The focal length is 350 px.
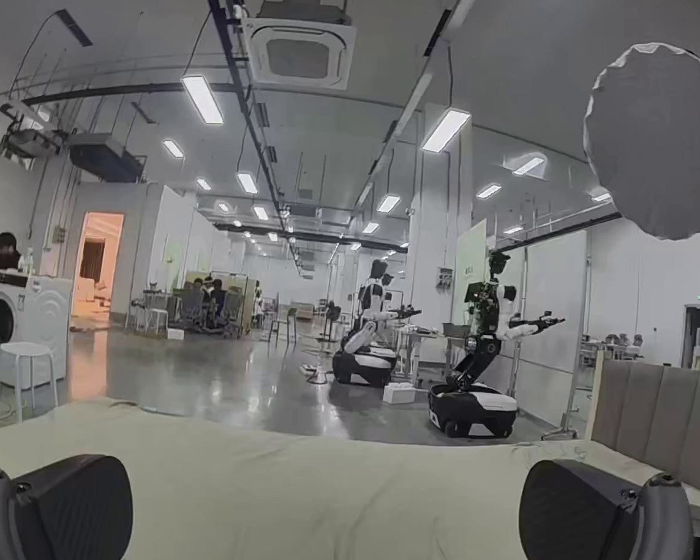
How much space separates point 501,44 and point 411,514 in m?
5.966

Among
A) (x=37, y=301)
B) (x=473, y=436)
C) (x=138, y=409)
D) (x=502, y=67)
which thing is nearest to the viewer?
(x=138, y=409)

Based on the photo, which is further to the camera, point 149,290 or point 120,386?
point 149,290

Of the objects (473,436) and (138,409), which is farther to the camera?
(473,436)

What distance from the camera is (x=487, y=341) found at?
8.914 feet

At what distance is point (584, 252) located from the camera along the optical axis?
256.1 centimetres

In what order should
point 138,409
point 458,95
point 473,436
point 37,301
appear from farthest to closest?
point 458,95
point 473,436
point 37,301
point 138,409

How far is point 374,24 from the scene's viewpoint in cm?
449.5

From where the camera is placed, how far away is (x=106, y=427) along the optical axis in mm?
782

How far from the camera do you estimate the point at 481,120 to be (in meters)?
6.750

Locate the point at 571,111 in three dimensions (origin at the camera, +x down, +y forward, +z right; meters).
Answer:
(-3.298, 5.430, 4.347)

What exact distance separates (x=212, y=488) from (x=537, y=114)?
7717mm

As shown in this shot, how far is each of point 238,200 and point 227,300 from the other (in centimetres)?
254.9

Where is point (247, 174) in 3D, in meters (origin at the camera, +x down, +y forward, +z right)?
(-2.411, 7.405, -2.280)

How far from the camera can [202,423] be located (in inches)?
40.29

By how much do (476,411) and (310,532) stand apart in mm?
2248

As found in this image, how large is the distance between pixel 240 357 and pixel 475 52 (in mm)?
6100

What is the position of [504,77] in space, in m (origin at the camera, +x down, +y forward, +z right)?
(-3.551, 5.083, 2.743)

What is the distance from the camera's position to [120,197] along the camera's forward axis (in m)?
6.336

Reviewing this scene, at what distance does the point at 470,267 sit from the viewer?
4195mm

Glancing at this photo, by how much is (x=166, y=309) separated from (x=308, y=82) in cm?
490.6

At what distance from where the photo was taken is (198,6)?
12.320 ft

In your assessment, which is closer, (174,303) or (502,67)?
(502,67)
